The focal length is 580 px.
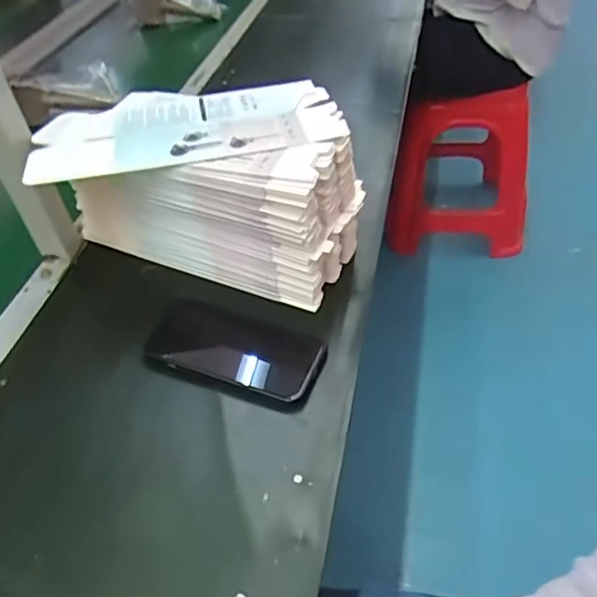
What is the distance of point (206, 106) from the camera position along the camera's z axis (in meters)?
0.547

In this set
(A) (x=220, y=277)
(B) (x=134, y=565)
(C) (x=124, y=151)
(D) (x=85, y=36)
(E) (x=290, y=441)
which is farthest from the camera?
(D) (x=85, y=36)

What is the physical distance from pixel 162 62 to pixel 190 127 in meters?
0.773

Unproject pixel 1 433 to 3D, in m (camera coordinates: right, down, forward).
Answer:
(-0.235, 0.107, 0.461)

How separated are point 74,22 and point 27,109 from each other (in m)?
0.496

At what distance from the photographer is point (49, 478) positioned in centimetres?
43.7

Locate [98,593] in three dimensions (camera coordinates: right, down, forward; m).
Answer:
(-0.127, 0.188, 0.372)

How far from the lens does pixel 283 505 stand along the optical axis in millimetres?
406

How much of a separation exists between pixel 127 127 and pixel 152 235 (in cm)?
10.3

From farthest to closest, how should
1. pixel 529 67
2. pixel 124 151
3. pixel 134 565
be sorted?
pixel 529 67, pixel 124 151, pixel 134 565

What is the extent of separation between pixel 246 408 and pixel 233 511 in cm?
8.3

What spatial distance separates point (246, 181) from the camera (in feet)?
1.533

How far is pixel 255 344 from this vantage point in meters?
0.601

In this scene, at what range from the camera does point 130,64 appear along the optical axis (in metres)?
1.229

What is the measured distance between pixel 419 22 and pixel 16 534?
0.985 metres

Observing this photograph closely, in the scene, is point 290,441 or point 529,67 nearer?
point 290,441

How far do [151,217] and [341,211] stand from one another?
17.9 cm

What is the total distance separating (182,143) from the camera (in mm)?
503

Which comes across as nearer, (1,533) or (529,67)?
(1,533)

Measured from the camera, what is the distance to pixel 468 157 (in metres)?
1.845

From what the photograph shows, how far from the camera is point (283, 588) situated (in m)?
0.368

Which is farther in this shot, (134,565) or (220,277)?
(220,277)

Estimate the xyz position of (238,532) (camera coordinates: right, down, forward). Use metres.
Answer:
(-0.041, 0.160, 0.398)
